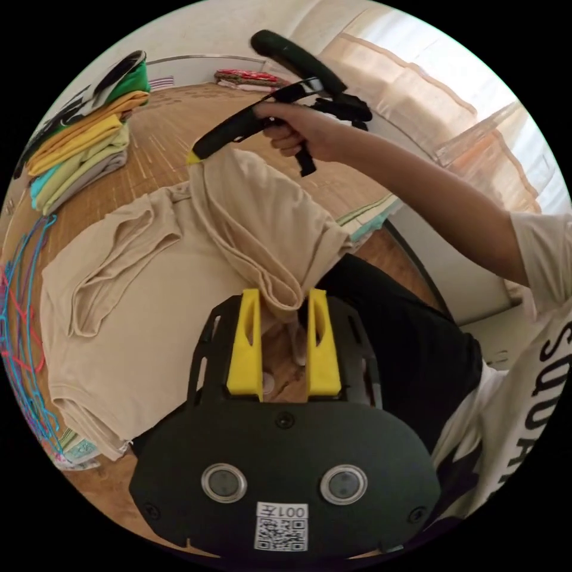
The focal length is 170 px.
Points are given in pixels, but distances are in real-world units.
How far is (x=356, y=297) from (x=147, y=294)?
0.919ft

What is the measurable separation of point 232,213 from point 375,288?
23.3 cm

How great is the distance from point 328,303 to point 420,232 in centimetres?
191.4

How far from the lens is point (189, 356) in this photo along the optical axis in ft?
0.462

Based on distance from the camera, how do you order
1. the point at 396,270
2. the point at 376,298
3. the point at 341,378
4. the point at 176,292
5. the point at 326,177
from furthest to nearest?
the point at 396,270
the point at 326,177
the point at 376,298
the point at 176,292
the point at 341,378

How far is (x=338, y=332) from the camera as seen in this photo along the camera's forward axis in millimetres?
85

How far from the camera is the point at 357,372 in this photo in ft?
0.217

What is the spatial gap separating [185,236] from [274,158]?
326 mm

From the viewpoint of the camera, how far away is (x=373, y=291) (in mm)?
246

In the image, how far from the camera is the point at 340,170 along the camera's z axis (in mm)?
455

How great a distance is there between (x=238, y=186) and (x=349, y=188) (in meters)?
0.378

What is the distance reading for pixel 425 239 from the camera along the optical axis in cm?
133.9

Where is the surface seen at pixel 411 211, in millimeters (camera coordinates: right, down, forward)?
(1242, -801, 1308)

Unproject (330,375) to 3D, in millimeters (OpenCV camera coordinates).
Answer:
(18, 37, 65)

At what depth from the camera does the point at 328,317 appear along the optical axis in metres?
0.092

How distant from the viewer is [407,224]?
55.35 inches

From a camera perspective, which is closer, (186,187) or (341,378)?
(341,378)

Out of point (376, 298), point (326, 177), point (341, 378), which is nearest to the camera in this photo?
point (341, 378)

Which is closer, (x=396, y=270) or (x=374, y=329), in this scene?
(x=374, y=329)

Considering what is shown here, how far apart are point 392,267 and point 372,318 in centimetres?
145.3

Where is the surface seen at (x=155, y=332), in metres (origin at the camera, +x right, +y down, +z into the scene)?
(-0.136, 0.042, 0.136)

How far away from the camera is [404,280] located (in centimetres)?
138.7

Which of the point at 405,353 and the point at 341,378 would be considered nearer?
the point at 341,378
